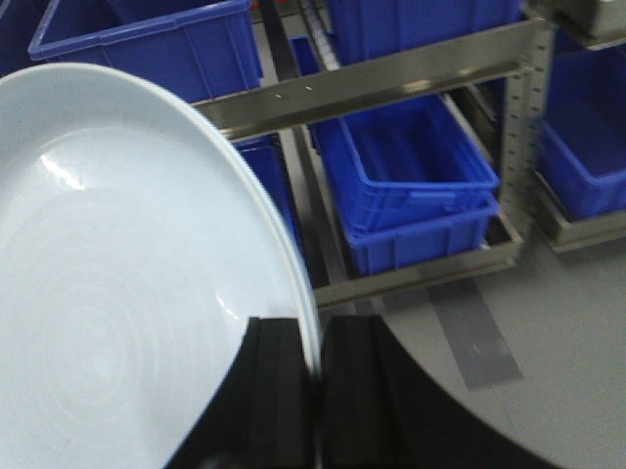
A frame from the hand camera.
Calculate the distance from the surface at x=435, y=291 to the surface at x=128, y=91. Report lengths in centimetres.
Somewhere around 130.4cm.
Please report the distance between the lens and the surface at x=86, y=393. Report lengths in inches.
6.4in from the camera.
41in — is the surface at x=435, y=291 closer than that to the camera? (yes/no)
no
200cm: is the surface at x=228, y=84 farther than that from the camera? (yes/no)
no
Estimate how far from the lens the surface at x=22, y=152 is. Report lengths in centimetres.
Somewhere near 16.7cm.
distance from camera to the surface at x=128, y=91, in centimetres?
Approximately 14.7cm.
